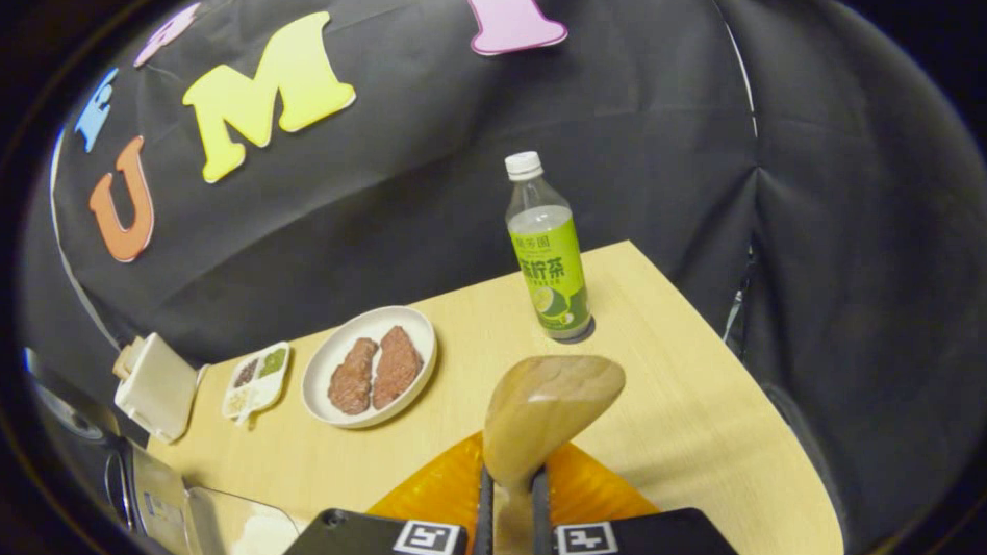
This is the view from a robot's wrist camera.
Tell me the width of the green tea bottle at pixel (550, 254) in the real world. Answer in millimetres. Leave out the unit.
58
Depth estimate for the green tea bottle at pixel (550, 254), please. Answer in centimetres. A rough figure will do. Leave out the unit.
29
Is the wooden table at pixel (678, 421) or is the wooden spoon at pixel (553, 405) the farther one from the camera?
wooden table
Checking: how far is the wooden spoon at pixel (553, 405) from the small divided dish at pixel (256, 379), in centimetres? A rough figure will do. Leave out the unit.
56
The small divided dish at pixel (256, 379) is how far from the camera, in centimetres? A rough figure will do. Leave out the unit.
42
